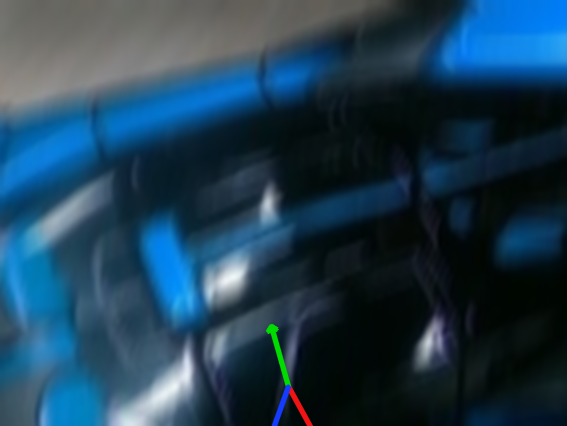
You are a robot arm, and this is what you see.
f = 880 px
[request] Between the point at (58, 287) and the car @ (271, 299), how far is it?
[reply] Approximately 2.5 centimetres.
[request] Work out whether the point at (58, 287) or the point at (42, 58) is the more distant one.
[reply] The point at (42, 58).
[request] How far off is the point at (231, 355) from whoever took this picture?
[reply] Approximately 9.2 centimetres.
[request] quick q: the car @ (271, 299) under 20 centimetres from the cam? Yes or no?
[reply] Yes.
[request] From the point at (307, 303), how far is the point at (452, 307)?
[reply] Approximately 1.6 centimetres.
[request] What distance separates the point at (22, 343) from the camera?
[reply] Approximately 9.6 centimetres.
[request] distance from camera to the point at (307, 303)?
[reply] Approximately 9.4 centimetres.
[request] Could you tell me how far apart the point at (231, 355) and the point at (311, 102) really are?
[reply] Approximately 3.5 centimetres.
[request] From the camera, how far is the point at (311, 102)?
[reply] Approximately 11.0 centimetres.
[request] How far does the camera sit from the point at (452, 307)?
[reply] Approximately 9.8 centimetres.
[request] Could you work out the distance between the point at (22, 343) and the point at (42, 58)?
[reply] Approximately 6.4 centimetres.
